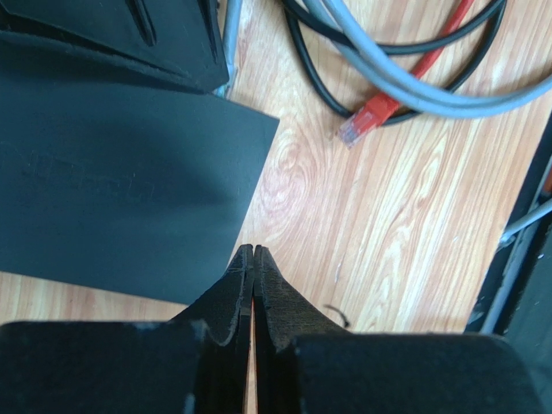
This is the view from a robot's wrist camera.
Q1. Depth to the spot at (x=66, y=87), please. Give it in m. Leave out the unit.
A1. 0.140

Q2. Find the difference in distance from the camera, the spot at (x=440, y=120) versus the switch at pixel (x=56, y=172). Give it in m. Leave out the unit.
A2. 0.070

Q3. what's the real distance the switch at pixel (x=56, y=172) to the spot at (x=66, y=87)
Give it in m. Leave out the unit.
A3. 0.035

Q4. what is the distance from camera to the spot at (x=497, y=119) minus the distance to the spot at (x=260, y=125)
Give it in m. Leave out the unit.
A4. 0.071

Q5. Let me check the distance from the spot at (x=160, y=164) to the spot at (x=383, y=65). Give it in m. Leave out the unit.
A5. 0.108

Q6. Camera distance of the spot at (x=160, y=164), in m? Leave out the unit.
A6. 0.159

Q7. Please report the distance between the lens and the spot at (x=383, y=65). Give it in m. Leave out the unit.
A7. 0.168

